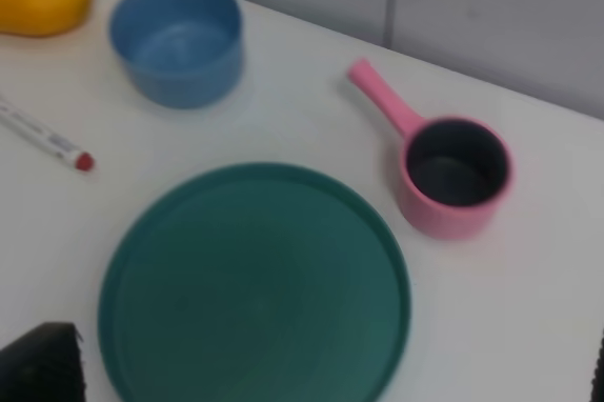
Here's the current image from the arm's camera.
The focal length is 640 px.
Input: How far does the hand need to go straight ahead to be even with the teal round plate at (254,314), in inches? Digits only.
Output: 12.4
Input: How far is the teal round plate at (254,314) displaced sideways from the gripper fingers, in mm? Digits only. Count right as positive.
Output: -57
